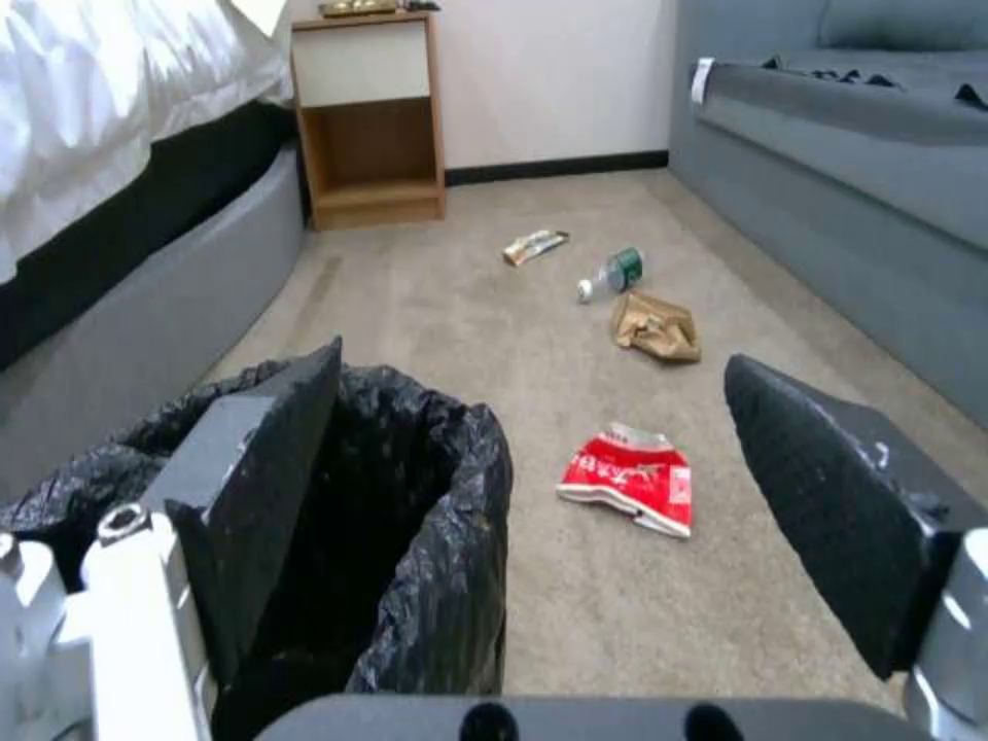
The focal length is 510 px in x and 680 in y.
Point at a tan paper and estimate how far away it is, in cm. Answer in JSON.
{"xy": [649, 325], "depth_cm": 90.8}
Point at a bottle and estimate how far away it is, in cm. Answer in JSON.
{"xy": [619, 274], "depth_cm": 108.2}
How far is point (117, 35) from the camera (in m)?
0.69
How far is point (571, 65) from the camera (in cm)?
172.4
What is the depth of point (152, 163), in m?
0.86
